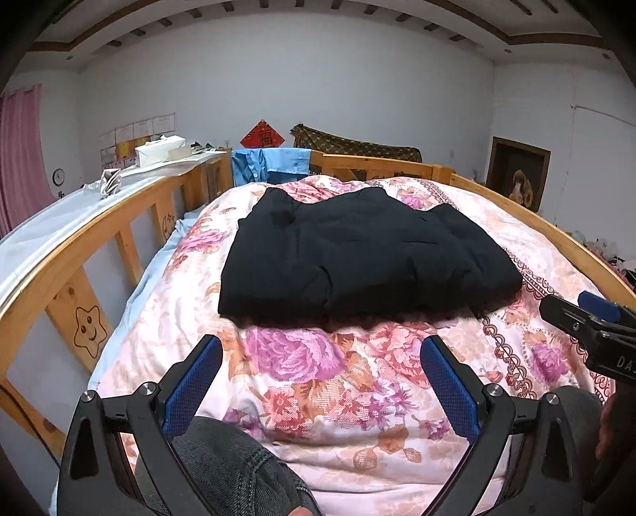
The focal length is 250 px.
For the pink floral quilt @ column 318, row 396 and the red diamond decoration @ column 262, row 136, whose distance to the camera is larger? red diamond decoration
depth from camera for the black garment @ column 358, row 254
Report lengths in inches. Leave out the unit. 12.4
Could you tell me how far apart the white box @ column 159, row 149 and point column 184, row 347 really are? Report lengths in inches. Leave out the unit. 37.1
